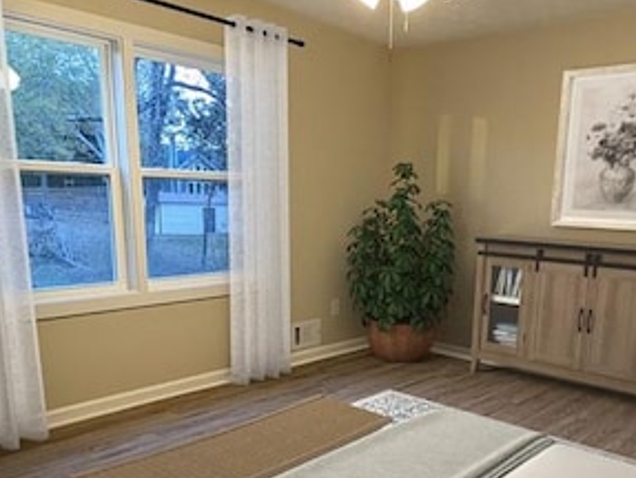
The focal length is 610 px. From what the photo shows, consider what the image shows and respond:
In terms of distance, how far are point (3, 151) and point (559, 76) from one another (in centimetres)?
340

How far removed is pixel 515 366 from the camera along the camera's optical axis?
13.7ft

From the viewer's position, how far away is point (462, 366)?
456 cm

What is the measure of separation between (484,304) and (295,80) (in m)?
2.07

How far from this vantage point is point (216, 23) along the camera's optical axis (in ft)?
13.3

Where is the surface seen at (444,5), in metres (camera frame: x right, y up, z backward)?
(0.82, 1.43, -4.04)

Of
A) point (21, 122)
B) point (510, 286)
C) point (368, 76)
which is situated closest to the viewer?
point (21, 122)

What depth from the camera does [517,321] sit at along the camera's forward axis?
4146mm

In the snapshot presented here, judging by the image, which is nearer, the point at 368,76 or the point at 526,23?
the point at 526,23

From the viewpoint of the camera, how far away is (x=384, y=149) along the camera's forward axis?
5.29m

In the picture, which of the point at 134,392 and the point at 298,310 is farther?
the point at 298,310

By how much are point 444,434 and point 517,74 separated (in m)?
3.31

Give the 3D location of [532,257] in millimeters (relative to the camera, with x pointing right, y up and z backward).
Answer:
(1476, -139, -4052)

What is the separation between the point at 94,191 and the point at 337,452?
96.1 inches

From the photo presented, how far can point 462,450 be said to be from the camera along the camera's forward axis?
1847 mm

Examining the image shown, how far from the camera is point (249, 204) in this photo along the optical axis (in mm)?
4126

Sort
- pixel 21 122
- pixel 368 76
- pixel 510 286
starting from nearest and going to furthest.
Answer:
pixel 21 122 < pixel 510 286 < pixel 368 76

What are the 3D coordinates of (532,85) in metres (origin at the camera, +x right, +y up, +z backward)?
(1.56, 1.07, -4.44)

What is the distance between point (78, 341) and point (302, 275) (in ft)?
5.50

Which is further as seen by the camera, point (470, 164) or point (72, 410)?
point (470, 164)

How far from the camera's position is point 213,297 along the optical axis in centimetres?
415

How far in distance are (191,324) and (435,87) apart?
2.66 m

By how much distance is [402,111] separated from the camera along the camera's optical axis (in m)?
5.24
